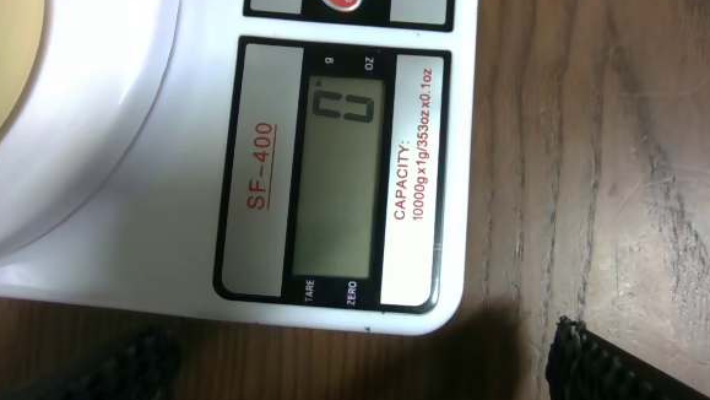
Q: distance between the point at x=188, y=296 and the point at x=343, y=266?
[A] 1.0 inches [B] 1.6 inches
B
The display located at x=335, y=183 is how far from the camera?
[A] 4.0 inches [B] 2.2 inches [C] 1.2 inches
A
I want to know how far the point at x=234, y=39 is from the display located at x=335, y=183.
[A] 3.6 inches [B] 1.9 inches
B
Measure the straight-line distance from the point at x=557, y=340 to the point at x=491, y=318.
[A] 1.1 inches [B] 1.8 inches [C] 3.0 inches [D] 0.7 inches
D
